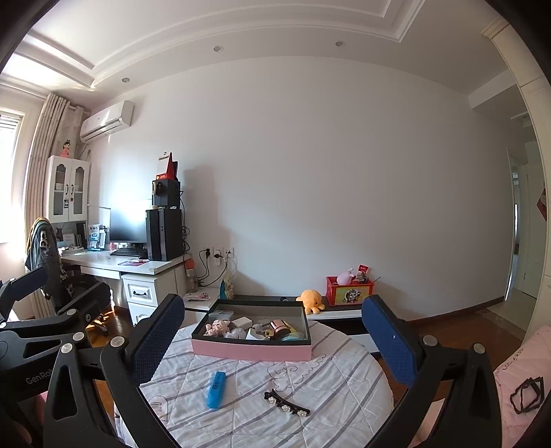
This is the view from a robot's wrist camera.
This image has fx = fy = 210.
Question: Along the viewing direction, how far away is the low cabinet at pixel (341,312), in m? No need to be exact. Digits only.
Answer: 1.31

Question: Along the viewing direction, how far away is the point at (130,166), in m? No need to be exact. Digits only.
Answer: 1.68

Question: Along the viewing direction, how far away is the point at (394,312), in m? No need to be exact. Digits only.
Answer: 1.59

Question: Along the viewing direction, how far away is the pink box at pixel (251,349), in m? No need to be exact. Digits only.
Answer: 0.43

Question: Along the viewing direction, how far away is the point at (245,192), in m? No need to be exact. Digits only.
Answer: 1.61

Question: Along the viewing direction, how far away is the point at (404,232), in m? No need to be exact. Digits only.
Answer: 1.54

